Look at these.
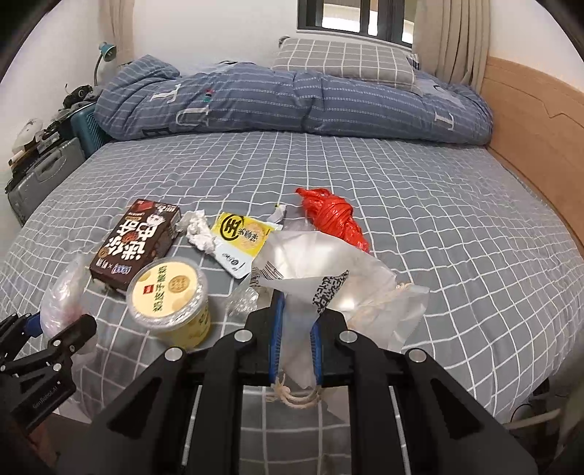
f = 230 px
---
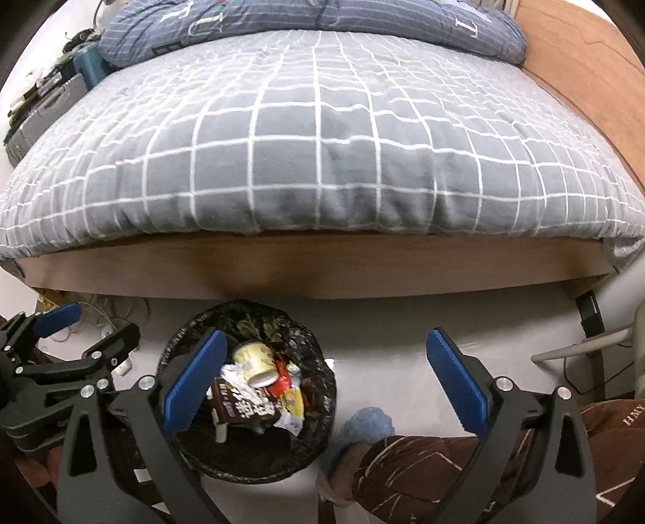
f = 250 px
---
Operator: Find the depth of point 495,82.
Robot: about 32.6 cm
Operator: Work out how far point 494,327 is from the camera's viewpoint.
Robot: about 60.9 cm
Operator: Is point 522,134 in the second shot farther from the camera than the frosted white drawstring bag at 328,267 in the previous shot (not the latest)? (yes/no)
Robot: yes
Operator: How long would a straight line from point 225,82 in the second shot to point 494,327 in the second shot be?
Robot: about 83.8 cm
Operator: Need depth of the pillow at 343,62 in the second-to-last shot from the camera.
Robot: about 70.0 cm
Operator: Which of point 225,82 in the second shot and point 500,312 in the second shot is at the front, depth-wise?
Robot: point 225,82 in the second shot
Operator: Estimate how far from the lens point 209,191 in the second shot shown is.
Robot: about 16.5 cm
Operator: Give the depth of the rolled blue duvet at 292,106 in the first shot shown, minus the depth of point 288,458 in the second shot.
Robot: 37.9 cm
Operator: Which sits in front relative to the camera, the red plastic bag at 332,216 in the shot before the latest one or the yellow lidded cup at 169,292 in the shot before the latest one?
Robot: the yellow lidded cup
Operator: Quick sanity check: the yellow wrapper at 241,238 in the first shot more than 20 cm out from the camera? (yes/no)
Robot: yes
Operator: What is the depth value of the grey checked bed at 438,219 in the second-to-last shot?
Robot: about 37.7 cm
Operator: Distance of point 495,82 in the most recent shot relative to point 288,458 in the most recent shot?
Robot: about 77.3 cm
